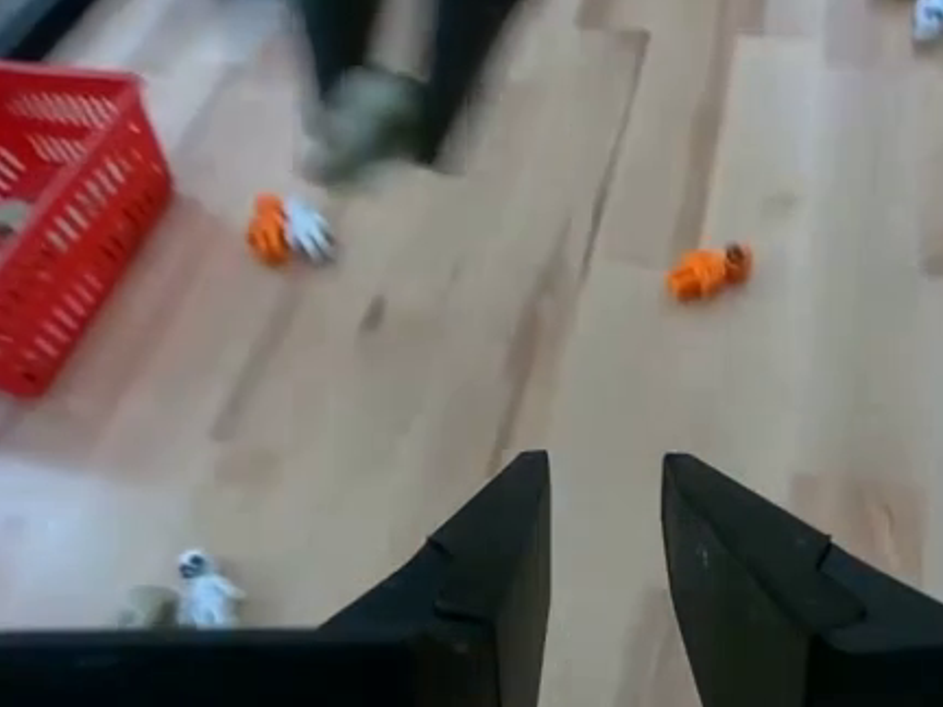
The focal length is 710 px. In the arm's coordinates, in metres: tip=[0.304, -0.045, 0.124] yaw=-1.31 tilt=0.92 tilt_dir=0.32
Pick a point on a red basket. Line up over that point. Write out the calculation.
Red basket: at (29, 134)
Where the gripper would land: (612, 649)
Error right in the picture ~ -0.279 m
Error up in the picture ~ 0.242 m
Picture right, in the arm's axes = (cos(yaw), sin(yaw)) = (cos(-1.31), sin(-1.31)) = (0.258, -0.966)
Picture up, in the arm's axes = (-sin(yaw), cos(yaw)) = (0.966, 0.258)
Move = error right * picture right + error up * picture up = -0.279 * (0.258, -0.966) + 0.242 * (0.966, 0.258) = (0.162, 0.332) m
New position = tip + move = (0.304, -0.045) + (0.162, 0.332) = (0.466, 0.287) m
Length of the move = sqrt(0.162**2 + 0.332**2) = 0.369 m
Lined up already (within 0.02 m)? 0.369 >= 0.02, so no
